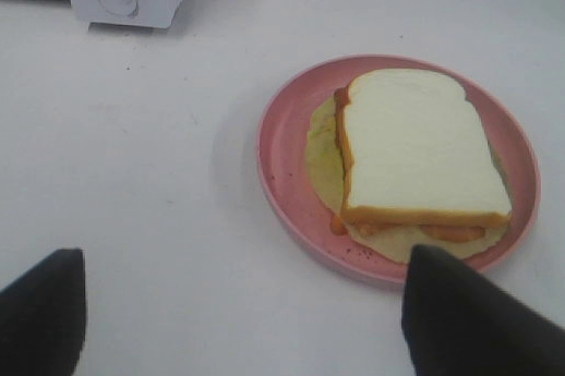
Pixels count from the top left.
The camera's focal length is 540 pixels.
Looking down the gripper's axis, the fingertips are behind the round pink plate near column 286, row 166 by 0.295 m.
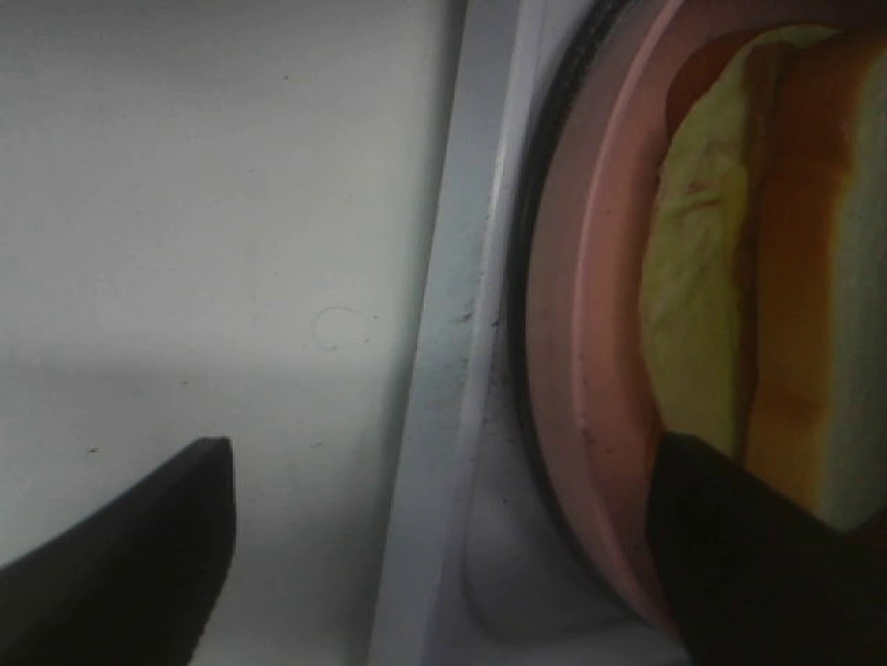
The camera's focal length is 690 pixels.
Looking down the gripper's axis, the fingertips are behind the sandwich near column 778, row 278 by 0.072 m.
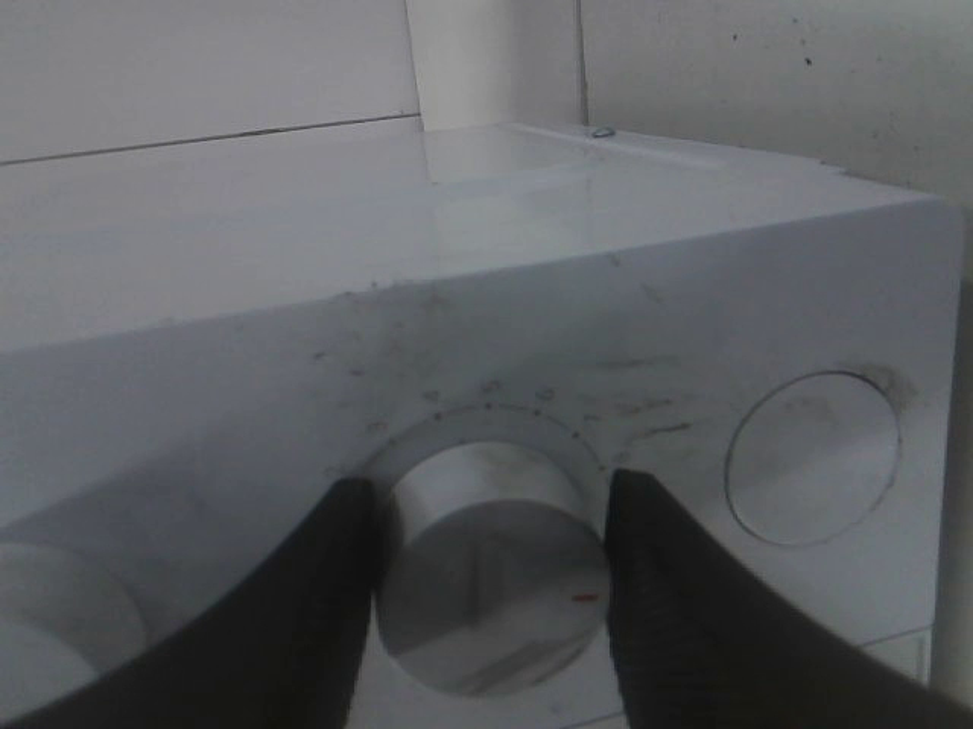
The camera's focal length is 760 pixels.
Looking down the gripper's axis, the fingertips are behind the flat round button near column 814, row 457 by 0.021 m.
